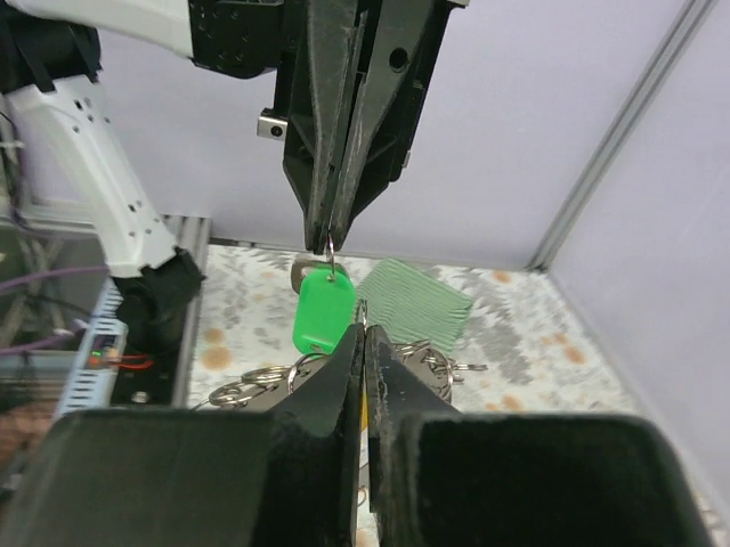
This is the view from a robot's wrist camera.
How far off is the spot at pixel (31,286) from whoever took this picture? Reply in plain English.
Roughly 61.4 centimeters.
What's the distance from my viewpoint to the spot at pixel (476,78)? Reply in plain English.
The depth is 73.5 centimeters.
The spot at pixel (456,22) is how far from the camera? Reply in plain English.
Depth: 67.3 centimeters.
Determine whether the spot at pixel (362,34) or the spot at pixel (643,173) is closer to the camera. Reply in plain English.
Closer: the spot at pixel (362,34)
